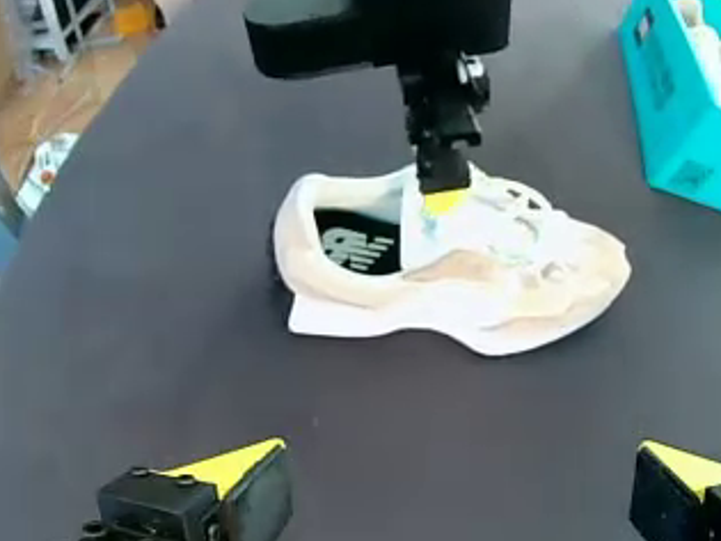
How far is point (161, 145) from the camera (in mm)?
466

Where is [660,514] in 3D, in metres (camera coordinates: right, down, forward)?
(0.060, 0.053, 0.078)

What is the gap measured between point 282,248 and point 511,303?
165 millimetres

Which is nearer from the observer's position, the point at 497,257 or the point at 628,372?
the point at 497,257

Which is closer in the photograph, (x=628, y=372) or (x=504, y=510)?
(x=504, y=510)

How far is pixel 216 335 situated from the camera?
373 millimetres

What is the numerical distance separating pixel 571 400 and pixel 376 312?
0.574 feet

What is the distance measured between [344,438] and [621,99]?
53.9 cm

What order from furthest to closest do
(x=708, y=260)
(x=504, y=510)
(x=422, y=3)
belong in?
1. (x=708, y=260)
2. (x=504, y=510)
3. (x=422, y=3)

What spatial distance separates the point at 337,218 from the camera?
36.6 centimetres

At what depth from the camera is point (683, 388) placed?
356 mm

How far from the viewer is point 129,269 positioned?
0.398m

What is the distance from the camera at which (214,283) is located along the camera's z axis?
39.5cm

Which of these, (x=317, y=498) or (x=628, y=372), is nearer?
(x=317, y=498)

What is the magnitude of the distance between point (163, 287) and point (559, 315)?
326 millimetres

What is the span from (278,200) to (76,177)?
23.5 centimetres

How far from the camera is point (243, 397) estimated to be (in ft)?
1.151

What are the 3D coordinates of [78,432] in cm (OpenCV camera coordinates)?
(-23.5, 12.5, 32.8)

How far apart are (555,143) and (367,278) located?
0.306 m

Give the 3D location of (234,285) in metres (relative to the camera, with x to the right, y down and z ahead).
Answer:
(-0.106, 0.012, 0.394)

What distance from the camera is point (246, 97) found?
0.502 metres

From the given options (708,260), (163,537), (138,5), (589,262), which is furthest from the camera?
(138,5)

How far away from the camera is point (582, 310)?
0.348 meters
